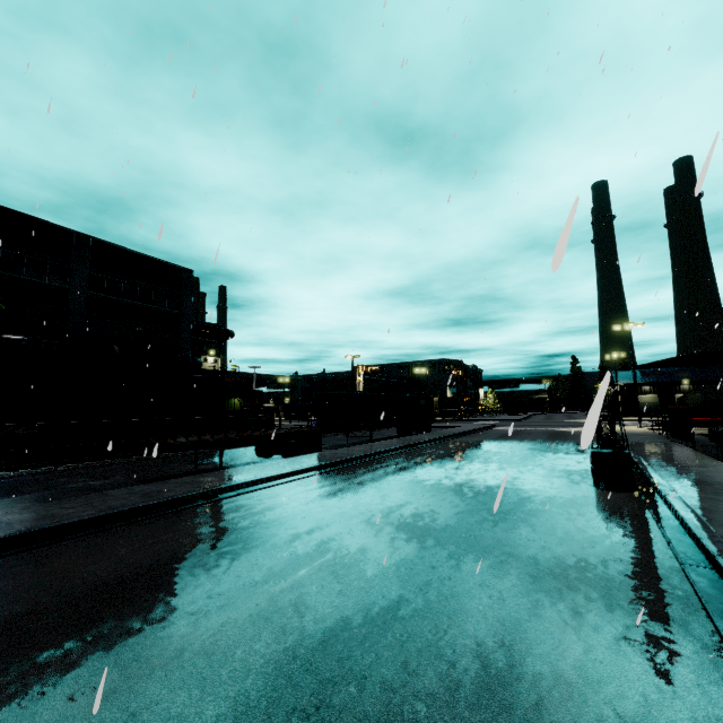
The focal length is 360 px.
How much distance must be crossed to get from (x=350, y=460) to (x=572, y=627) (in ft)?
44.1

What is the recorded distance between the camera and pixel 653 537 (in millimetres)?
7188

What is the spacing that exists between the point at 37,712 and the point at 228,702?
1691 millimetres

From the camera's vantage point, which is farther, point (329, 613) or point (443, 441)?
point (443, 441)

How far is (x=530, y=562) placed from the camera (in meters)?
6.16

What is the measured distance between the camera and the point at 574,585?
533 centimetres

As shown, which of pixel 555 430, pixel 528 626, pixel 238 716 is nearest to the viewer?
pixel 238 716

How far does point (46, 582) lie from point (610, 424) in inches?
625

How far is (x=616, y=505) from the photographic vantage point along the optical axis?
9445 millimetres

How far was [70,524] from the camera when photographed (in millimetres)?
7945

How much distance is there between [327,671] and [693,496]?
10.4 metres

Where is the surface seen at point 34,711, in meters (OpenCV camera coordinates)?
(-2.95, 3.15, 3.26)

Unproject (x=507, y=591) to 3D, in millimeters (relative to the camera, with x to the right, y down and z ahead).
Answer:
(2104, 3306, 5199)

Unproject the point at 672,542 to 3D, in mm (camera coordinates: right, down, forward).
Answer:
(5764, 3358, 6695)

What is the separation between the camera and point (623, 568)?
230 inches

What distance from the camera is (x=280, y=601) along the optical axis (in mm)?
5039

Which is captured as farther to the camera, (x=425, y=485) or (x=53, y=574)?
(x=425, y=485)

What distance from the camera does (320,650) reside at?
4012mm

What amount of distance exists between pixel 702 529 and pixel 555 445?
1777 cm

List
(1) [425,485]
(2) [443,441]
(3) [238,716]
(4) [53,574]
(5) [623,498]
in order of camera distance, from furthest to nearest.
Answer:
(2) [443,441]
(1) [425,485]
(5) [623,498]
(4) [53,574]
(3) [238,716]

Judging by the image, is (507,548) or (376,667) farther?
(507,548)

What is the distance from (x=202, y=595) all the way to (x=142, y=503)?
17.7 feet

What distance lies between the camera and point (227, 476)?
1320 centimetres
